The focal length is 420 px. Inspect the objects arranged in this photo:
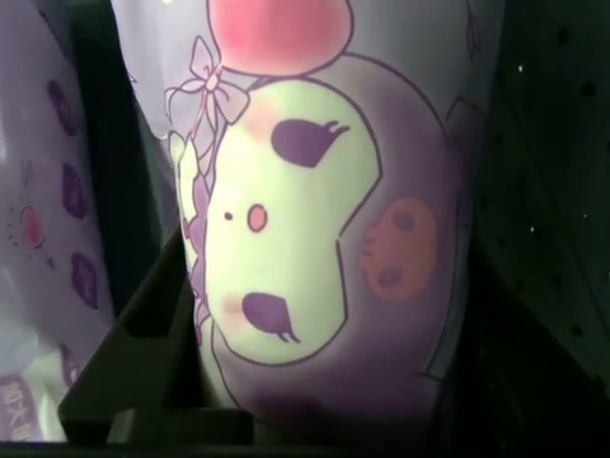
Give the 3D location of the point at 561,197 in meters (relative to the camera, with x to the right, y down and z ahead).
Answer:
(0.109, -0.013, 0.186)

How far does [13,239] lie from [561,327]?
212 millimetres

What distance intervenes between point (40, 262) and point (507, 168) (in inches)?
7.72

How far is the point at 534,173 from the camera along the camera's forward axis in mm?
194

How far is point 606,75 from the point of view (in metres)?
0.17

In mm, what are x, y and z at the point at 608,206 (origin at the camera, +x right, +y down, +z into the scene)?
(119, -9, 173)

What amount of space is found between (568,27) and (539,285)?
0.360ft

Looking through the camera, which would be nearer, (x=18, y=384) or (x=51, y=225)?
(x=18, y=384)

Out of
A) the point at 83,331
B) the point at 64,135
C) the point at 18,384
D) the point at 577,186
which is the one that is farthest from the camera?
the point at 577,186

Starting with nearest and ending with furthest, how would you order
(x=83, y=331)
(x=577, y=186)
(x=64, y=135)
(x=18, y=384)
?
(x=18, y=384) < (x=83, y=331) < (x=64, y=135) < (x=577, y=186)

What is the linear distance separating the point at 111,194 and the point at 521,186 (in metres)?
0.19

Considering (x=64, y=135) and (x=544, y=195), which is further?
(x=544, y=195)

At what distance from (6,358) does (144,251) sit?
11.3cm

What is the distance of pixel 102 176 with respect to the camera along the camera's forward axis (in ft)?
0.67

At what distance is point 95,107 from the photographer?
0.684ft

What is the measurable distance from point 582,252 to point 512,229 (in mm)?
31

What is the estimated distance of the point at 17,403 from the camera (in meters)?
0.09

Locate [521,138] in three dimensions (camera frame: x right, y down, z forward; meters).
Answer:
(0.098, -0.041, 0.198)

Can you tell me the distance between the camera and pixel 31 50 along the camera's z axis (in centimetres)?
12.9

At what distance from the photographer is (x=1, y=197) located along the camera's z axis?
98 millimetres

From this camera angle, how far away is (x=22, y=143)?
111 millimetres

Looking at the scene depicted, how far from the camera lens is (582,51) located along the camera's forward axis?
174 mm

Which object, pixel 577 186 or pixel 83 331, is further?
pixel 577 186
